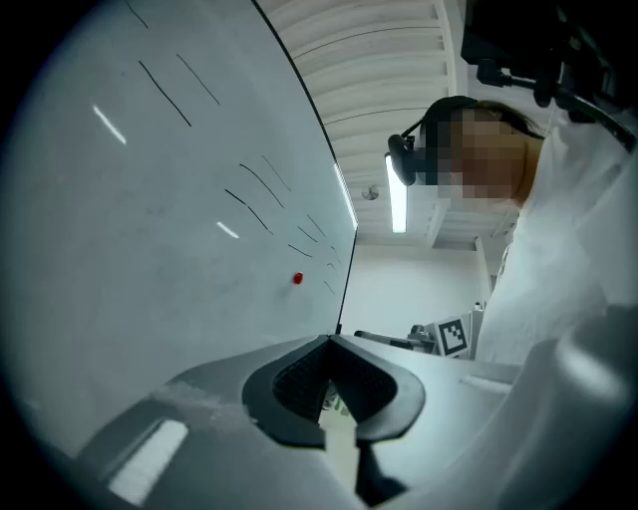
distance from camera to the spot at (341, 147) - 64.1 inches
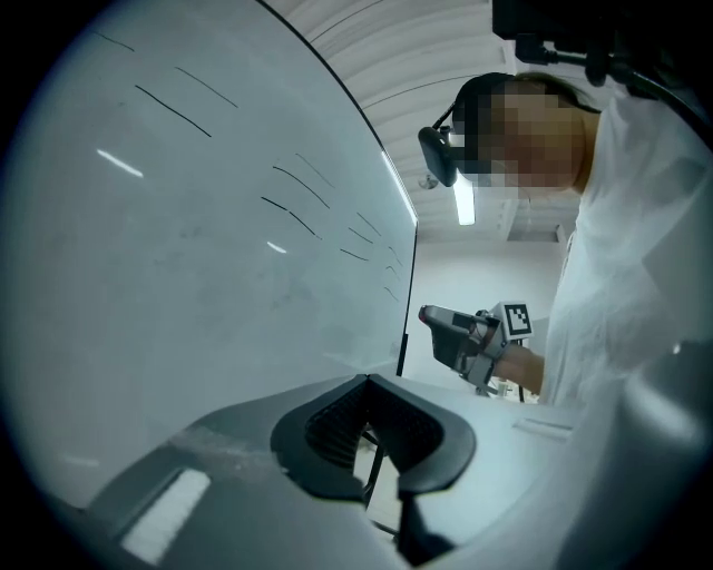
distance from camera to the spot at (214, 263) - 6.1 inches
